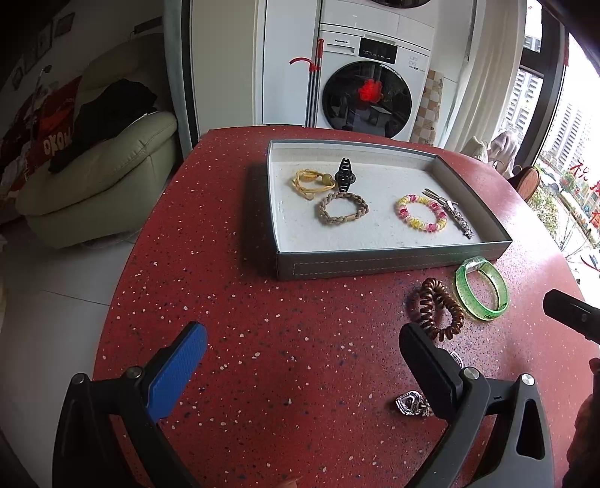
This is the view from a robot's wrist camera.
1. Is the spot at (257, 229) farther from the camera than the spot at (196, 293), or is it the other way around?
I think the spot at (257, 229).
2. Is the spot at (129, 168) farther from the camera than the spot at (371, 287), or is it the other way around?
I think the spot at (129, 168).
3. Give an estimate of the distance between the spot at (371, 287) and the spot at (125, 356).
That's roughly 21.8 centimetres.
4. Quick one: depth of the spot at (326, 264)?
The camera is 17.9 centimetres from the spot at (326, 264).
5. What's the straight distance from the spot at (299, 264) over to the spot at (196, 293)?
~9.1 centimetres
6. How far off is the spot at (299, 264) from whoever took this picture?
Depth: 17.3 centimetres.
